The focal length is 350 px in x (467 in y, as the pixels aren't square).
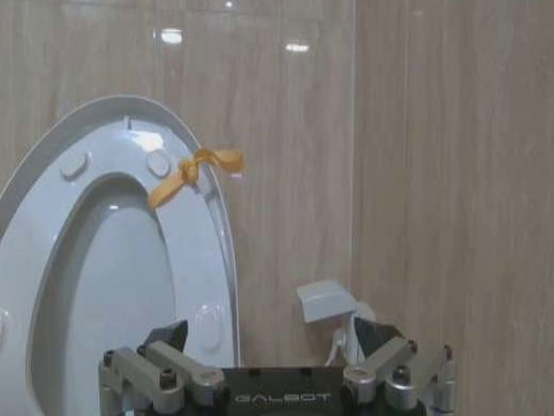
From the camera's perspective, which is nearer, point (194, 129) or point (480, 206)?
point (480, 206)

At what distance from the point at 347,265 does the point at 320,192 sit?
15.0cm

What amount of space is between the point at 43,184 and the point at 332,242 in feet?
2.006

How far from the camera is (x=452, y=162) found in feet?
1.598

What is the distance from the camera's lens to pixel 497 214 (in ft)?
1.314

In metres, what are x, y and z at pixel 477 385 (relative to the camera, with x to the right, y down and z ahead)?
(0.241, 0.161, 0.417)

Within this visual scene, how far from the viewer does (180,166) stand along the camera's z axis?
521 mm

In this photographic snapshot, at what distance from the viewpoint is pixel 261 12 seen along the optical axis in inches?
32.77

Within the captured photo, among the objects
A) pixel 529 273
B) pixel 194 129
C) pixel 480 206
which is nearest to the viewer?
pixel 529 273

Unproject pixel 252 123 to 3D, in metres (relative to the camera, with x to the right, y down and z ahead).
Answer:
(-0.063, -0.152, 0.837)

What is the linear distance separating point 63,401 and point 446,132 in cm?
62.6

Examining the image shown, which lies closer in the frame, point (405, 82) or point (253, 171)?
point (405, 82)

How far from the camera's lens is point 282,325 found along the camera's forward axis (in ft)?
2.721

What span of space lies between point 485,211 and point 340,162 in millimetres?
464

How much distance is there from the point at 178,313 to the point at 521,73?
1.522ft

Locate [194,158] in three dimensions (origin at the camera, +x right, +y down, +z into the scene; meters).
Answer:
(-0.128, -0.057, 0.520)

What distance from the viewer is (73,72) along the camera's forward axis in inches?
30.10

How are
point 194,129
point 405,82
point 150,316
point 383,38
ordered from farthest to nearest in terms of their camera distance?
1. point 194,129
2. point 383,38
3. point 405,82
4. point 150,316

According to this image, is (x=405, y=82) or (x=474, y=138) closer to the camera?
(x=474, y=138)

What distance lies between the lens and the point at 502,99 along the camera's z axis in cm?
40.4

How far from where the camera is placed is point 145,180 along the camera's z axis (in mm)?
520

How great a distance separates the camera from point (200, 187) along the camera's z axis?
52.1cm

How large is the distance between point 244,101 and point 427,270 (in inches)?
19.84
